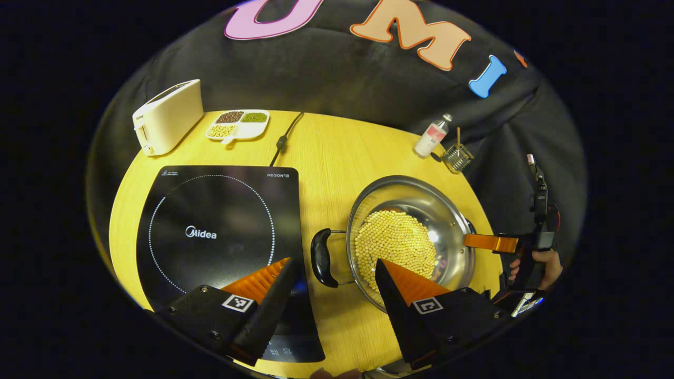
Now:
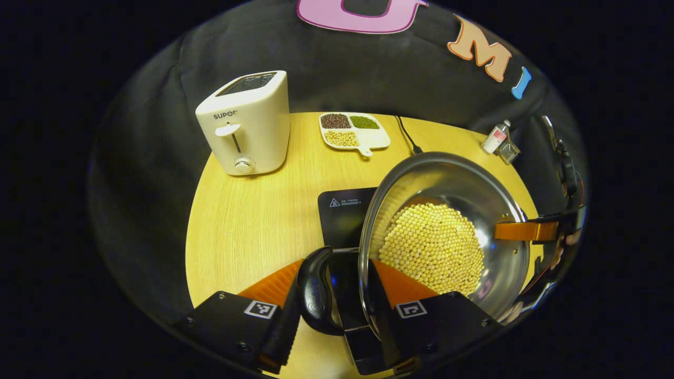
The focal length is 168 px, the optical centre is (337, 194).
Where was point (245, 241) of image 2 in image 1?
hidden
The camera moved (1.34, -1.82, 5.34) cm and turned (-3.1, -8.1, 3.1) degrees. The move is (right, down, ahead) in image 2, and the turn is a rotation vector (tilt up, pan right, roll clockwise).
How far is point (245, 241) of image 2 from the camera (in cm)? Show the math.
Same point in image 1: hidden, so can't triangulate
Depth ≈ 18.7 cm
